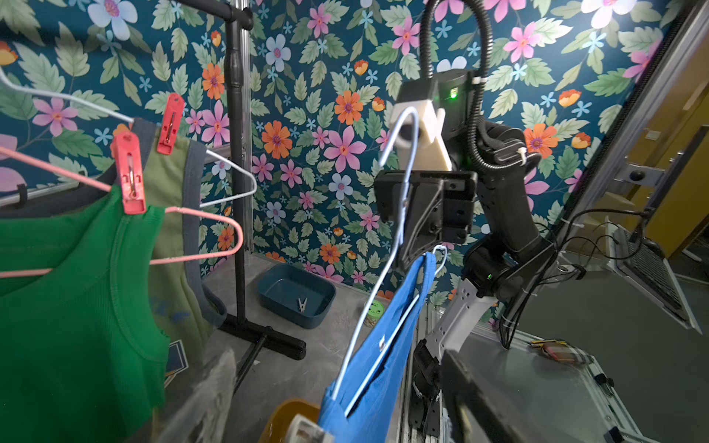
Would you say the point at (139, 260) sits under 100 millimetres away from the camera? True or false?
False
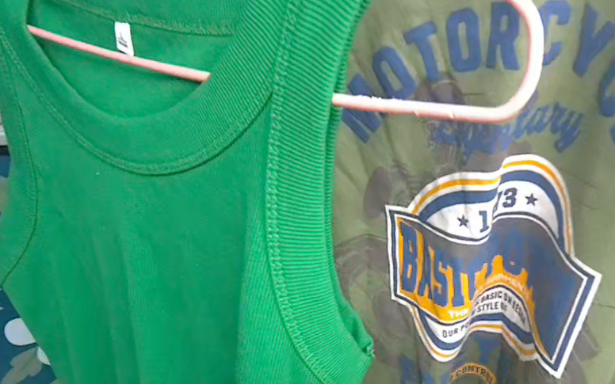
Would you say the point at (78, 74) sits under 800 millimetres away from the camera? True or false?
True
